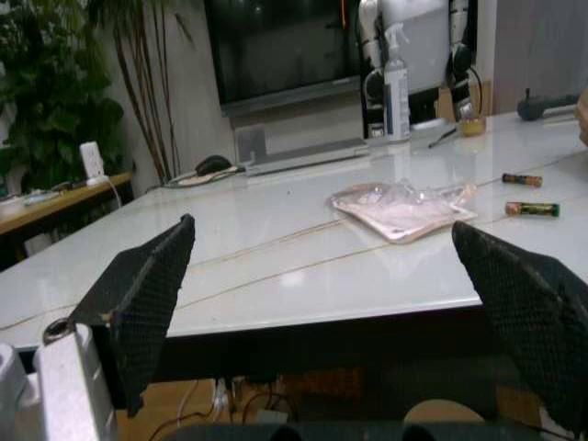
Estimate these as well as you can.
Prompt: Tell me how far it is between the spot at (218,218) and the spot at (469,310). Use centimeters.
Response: ~39 cm.

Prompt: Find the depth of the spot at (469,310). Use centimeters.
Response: ~22 cm.

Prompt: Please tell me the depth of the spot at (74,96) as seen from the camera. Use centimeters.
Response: ~223 cm.

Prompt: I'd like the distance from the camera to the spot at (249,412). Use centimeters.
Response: ~122 cm.

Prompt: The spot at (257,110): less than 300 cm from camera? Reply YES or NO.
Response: YES.

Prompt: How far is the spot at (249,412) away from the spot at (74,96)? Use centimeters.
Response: ~221 cm.

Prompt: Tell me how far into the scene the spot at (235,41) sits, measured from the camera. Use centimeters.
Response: ~231 cm.

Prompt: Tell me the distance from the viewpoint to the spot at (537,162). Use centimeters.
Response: ~45 cm.

